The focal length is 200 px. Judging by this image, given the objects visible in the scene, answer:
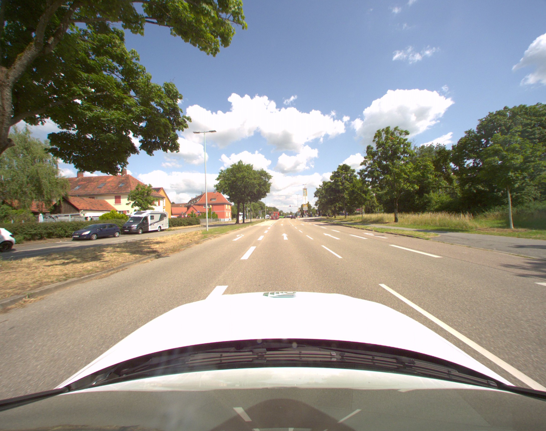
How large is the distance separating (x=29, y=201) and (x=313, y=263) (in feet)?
119

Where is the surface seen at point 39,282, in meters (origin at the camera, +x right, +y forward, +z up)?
(-5.03, 4.32, -1.43)

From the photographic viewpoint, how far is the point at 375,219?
3132cm

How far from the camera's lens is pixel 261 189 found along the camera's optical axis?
37559 millimetres

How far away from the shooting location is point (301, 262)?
6.67 metres

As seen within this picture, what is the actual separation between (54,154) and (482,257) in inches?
676

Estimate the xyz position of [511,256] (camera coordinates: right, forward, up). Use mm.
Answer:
(8411, 7315, -1475)

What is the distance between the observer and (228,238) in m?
14.2

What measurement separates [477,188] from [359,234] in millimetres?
21075

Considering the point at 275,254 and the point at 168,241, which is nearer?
the point at 275,254

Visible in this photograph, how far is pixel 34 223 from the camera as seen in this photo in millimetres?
23486

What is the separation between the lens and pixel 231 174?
36.3 m

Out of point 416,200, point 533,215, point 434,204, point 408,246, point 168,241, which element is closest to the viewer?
point 408,246

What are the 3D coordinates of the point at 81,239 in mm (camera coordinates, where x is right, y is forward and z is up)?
(-17362, 18181, -2177)

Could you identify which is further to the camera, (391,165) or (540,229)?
(391,165)

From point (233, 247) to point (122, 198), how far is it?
120 ft

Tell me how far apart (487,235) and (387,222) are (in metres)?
15.4

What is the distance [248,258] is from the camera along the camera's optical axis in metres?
7.36

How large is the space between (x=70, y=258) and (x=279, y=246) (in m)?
7.71

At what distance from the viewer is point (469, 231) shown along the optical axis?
1407 centimetres

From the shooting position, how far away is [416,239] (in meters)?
12.5

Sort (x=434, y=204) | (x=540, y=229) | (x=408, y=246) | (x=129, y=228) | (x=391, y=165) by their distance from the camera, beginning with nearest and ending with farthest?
(x=408, y=246), (x=540, y=229), (x=129, y=228), (x=391, y=165), (x=434, y=204)

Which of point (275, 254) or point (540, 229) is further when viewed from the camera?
point (540, 229)
